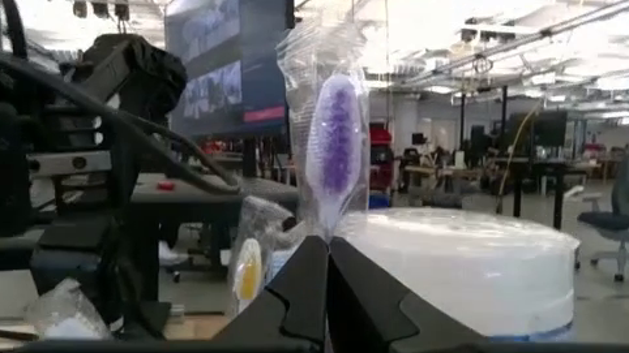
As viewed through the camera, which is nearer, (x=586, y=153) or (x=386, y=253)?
(x=386, y=253)

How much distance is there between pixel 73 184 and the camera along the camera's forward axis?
7.90 inches

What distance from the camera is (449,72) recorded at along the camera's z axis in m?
5.468

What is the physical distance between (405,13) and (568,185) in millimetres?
2695

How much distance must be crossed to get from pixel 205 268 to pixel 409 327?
3.616 m

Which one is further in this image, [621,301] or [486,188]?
[486,188]

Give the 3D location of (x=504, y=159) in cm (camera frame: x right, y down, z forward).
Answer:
(201.6, -18.0, 466.0)

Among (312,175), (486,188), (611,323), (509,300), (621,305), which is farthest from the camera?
(486,188)

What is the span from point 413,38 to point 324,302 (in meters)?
5.491

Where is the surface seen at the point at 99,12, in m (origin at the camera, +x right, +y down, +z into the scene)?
(-2.424, -1.858, 4.600)

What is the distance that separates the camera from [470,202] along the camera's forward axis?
5222 mm

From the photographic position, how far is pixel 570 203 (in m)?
4.812

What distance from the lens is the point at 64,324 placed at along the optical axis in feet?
0.572

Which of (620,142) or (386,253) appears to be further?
(620,142)

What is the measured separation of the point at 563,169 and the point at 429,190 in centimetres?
147.4

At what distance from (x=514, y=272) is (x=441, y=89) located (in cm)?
566.2

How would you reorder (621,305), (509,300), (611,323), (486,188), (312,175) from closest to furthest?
(312,175) < (509,300) < (611,323) < (621,305) < (486,188)

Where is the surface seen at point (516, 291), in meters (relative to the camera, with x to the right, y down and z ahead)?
(0.075, 0.043, 0.162)

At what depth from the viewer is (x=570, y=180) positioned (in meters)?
5.008

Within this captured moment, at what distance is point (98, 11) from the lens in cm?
459.7

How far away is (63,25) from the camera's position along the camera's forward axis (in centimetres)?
454.3

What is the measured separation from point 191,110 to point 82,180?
96.8 cm

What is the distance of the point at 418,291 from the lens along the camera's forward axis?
0.538 feet
